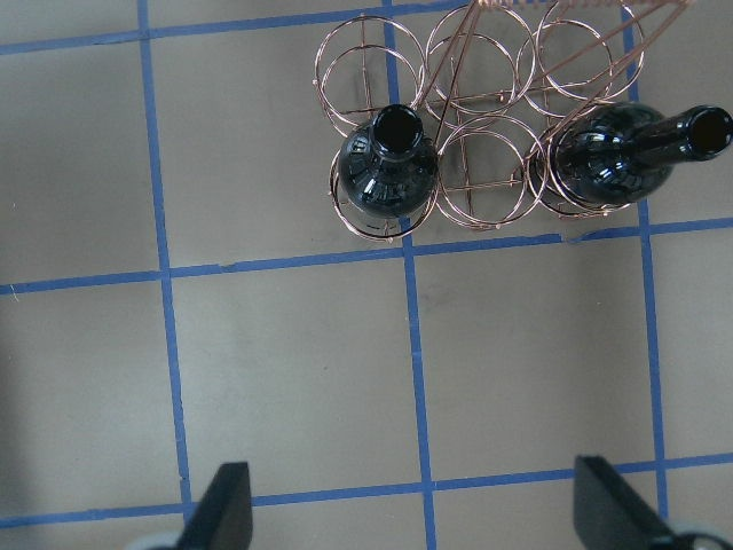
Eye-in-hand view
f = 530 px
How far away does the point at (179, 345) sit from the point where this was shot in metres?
Close to 0.528 metres.

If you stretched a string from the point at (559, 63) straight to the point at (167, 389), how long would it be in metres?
Close to 0.508 metres.

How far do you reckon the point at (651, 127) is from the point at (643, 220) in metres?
0.236 metres

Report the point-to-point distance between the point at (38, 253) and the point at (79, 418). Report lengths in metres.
Close to 0.170 metres.

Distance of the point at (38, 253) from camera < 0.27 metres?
no

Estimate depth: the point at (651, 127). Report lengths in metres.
About 0.315 metres from the camera.

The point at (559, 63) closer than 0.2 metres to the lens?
no

